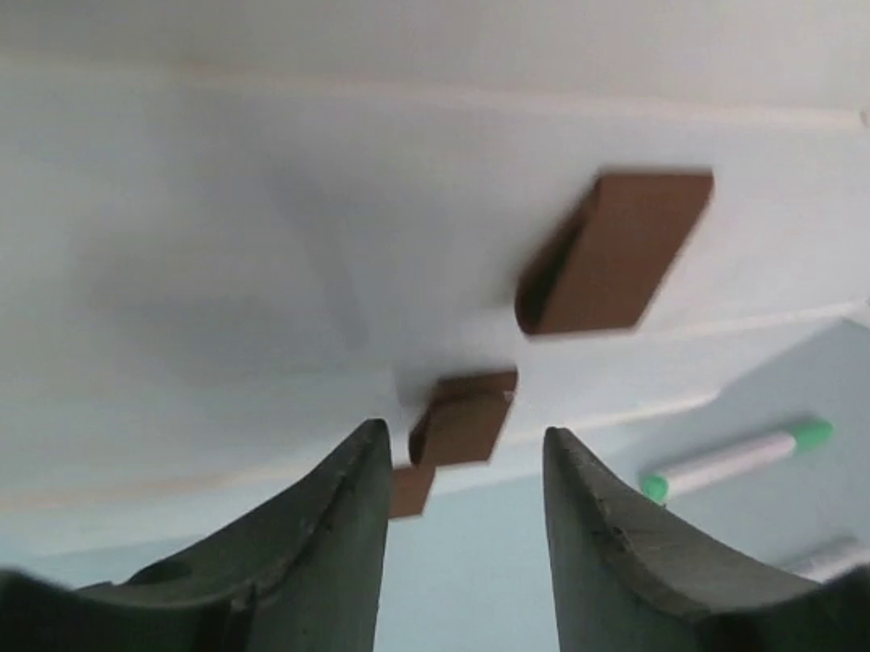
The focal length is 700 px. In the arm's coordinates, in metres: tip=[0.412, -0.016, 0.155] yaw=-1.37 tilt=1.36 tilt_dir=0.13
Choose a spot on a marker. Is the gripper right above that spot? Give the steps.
Marker: pixel (697, 472)
Where the gripper would land: (346, 566)
Offset right in the image ~ 0.163 m
Offset up in the image ~ 0.052 m
Image right, in the arm's axes = (cos(yaw), sin(yaw)) = (cos(-1.37), sin(-1.37)) = (0.199, -0.980)
Image up, in the arm's axes = (-sin(yaw), cos(yaw)) = (0.980, 0.199)
Move = offset right * image right + offset up * image up = 0.163 * (0.199, -0.980) + 0.052 * (0.980, 0.199) = (0.083, -0.149) m
Target = tip + move = (0.412, -0.016) + (0.083, -0.149) = (0.495, -0.165) m
Distance to move = sqrt(0.083**2 + (-0.149)**2) = 0.171 m
Lined up (within 0.02 m)? 0.171 >= 0.02, so no
